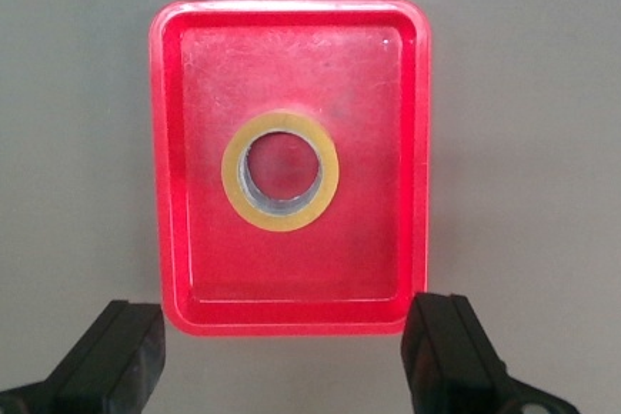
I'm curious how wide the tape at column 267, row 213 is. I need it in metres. 0.109 m
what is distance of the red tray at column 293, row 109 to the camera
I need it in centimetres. 55.5 cm
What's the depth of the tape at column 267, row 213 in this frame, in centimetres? 51.9 cm
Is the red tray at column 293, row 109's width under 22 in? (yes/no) yes
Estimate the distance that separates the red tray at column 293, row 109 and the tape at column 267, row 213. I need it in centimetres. 10.8 cm
